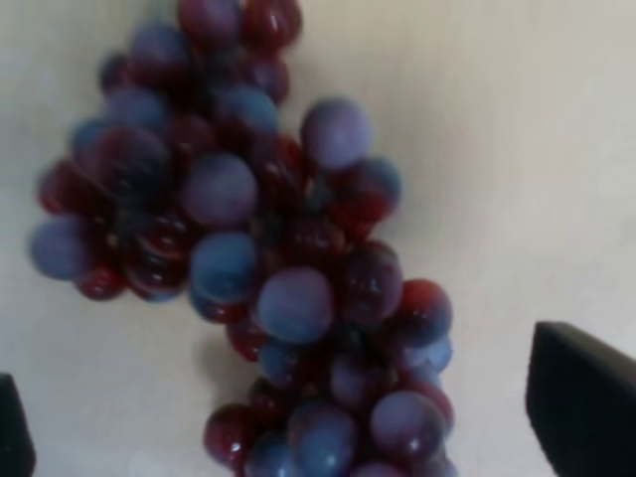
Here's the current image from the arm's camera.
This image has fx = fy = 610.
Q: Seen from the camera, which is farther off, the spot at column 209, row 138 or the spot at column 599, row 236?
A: the spot at column 599, row 236
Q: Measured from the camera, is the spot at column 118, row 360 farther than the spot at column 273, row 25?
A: yes
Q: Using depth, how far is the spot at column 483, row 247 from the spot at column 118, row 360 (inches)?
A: 5.5 in
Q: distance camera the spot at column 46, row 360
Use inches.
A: 9.2 in
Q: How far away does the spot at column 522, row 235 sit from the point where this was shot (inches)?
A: 8.1 in
